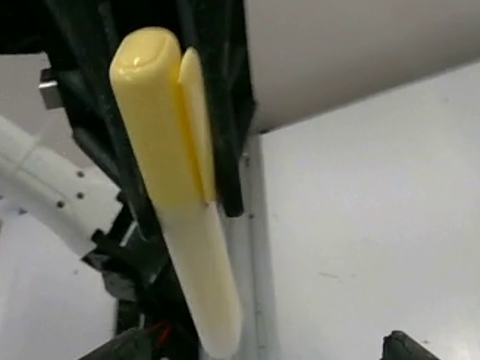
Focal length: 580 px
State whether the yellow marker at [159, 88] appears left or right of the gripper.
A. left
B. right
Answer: A. left
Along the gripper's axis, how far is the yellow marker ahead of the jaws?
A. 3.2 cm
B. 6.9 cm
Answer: A. 3.2 cm
